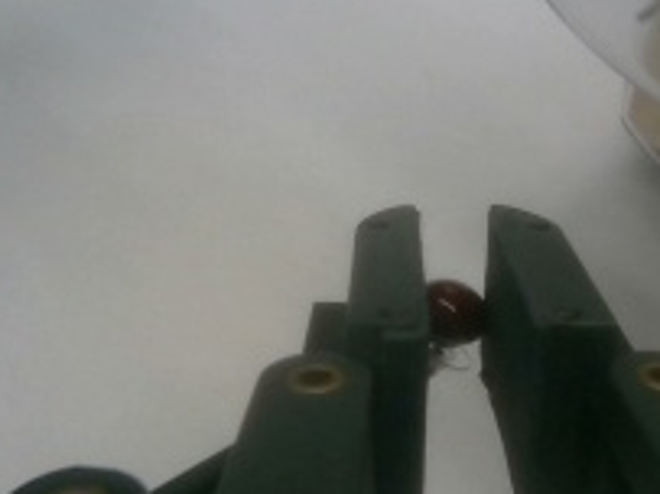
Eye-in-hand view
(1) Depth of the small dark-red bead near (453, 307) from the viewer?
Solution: roughly 9.1 cm
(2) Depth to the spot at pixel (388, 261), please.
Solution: roughly 9.0 cm
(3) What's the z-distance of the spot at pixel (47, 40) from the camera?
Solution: roughly 32.5 cm
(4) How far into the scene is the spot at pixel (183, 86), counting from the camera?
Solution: roughly 29.6 cm
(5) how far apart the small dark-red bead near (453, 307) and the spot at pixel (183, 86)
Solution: roughly 23.2 cm
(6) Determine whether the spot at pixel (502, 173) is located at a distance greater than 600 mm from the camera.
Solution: no
